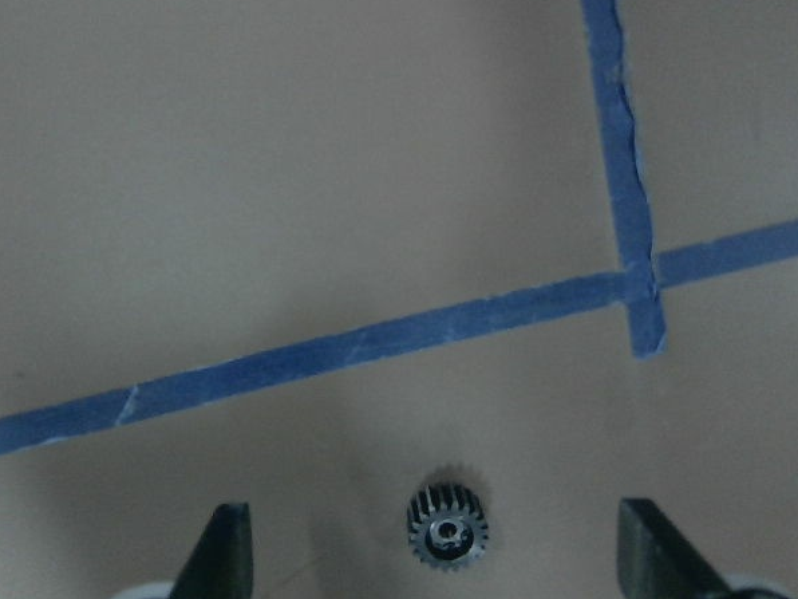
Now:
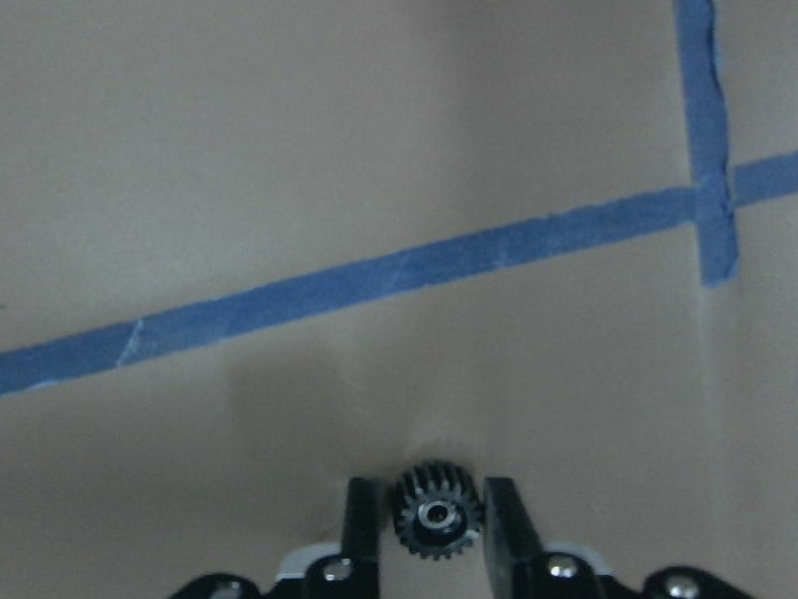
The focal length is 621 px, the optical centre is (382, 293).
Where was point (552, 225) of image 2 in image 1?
[494, 306]
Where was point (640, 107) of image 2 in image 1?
[570, 204]
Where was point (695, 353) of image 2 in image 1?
[629, 417]
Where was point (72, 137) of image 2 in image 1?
[79, 234]
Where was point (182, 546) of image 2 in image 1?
[172, 580]
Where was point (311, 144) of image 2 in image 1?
[281, 238]
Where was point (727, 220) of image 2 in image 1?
[654, 300]
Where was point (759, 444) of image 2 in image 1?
[693, 499]
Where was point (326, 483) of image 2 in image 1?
[297, 527]
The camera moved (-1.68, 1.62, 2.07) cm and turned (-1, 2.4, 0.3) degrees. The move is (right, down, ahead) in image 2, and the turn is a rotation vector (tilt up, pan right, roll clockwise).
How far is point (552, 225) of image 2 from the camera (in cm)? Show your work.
Same point in image 1: (494, 306)
Lens distortion: small
With the camera's turn undone = (494, 306) rotated by (1, -2.4, -0.3) degrees = (467, 295)
Parallax in x = 467 - 552 = -85 px
Pixels from centre = 467 - 382 = 85 px
Depth = (focal length * move right - pixels from centre * move ahead) / parallax = (621 * (-1.68) - 85 * 2.07) / (-85) = (-1043.28 - 175.95) / (-85) = -1219.23 / (-85) = 14.3 cm
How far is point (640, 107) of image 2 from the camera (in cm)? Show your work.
Same point in image 1: (570, 204)
Lens distortion: small
With the camera's turn undone = (570, 204) rotated by (1, -2.4, -0.3) degrees = (542, 193)
Parallax in x = 542 - 640 = -98 px
Pixels from centre = 542 - 382 = 160 px
Depth = (focal length * move right - pixels from centre * move ahead) / parallax = (621 * (-1.68) - 160 * 2.07) / (-98) = (-1043.28 - 331.2) / (-98) = -1374.48 / (-98) = 14.0 cm
